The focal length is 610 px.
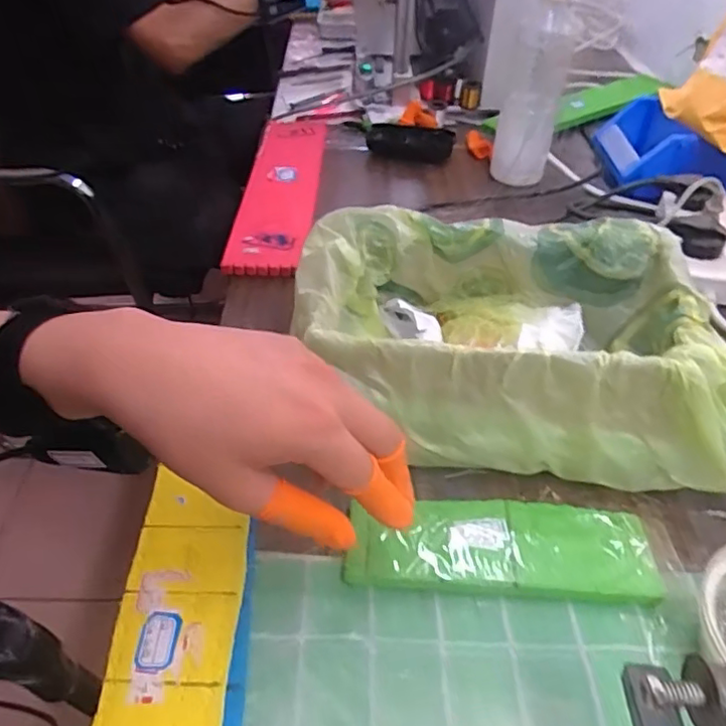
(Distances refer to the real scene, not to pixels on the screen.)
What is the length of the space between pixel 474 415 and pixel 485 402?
0.041 feet

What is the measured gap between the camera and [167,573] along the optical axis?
337 mm

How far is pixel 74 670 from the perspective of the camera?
422 millimetres

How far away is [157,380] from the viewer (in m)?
0.258

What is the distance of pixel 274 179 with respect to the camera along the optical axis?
0.706 metres

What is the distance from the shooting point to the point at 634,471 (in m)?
0.402

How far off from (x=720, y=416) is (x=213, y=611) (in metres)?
0.304

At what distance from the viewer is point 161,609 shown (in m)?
0.323

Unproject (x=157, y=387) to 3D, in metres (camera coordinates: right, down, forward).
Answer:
(-0.088, 0.010, 0.258)

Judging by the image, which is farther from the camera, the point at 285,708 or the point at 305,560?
the point at 305,560

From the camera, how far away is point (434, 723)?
0.312 m

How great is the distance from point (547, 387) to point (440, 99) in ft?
1.964

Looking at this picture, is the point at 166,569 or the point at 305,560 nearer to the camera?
the point at 166,569

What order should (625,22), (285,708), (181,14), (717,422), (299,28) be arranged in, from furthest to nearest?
(299,28), (625,22), (181,14), (717,422), (285,708)

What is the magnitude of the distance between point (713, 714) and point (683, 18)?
3.743 ft

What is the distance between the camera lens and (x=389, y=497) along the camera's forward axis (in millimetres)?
312

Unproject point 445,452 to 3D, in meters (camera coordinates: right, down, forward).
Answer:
(0.054, 0.059, 0.409)

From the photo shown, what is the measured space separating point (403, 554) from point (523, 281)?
0.222m

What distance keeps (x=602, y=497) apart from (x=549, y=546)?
2.46 inches

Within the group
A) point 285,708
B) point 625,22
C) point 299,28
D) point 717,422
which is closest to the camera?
point 285,708

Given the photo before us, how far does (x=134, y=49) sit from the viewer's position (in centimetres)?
91.2

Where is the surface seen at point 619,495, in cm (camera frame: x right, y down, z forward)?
(16.7, 8.7, 40.9)

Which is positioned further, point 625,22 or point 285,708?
point 625,22
